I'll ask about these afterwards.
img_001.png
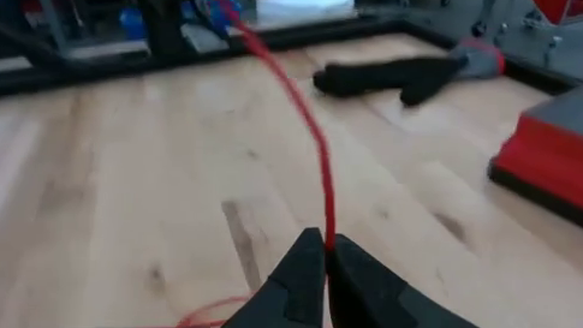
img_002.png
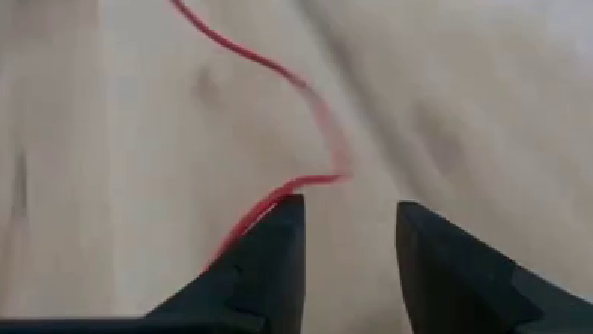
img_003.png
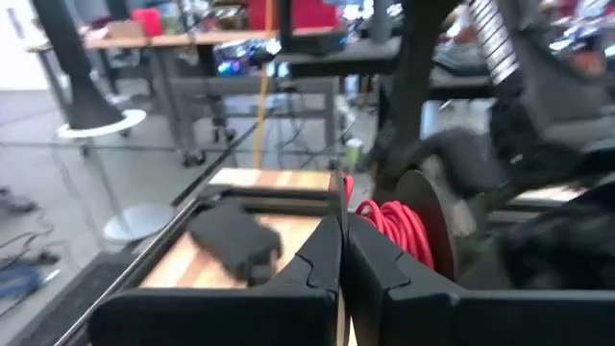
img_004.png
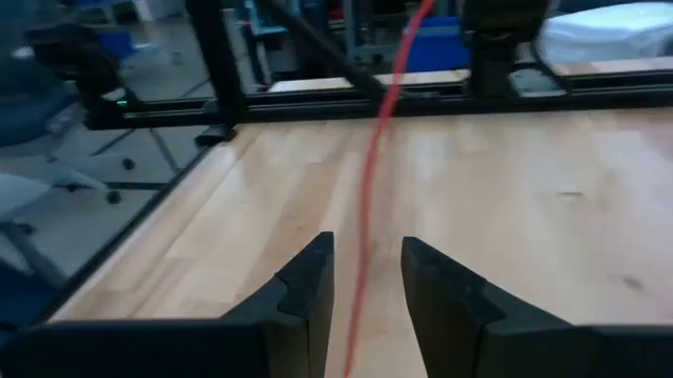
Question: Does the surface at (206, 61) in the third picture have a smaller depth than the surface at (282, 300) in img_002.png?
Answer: No

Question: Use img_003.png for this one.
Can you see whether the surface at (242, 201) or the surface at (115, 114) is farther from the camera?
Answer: The surface at (115, 114)

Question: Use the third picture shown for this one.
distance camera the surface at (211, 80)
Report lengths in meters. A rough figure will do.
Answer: 2.18 metres

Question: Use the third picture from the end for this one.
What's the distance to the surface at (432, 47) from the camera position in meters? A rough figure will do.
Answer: 0.20 metres

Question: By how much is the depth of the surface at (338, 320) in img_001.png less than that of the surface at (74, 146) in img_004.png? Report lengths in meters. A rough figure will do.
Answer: 2.19 metres

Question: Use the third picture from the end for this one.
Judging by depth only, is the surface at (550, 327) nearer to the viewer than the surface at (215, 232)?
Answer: Yes

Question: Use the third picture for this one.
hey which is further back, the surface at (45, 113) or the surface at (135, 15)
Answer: The surface at (45, 113)

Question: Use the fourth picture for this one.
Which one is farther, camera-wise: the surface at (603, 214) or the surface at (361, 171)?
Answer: The surface at (361, 171)

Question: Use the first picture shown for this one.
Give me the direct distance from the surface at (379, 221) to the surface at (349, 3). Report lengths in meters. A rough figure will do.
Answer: 1.60 metres

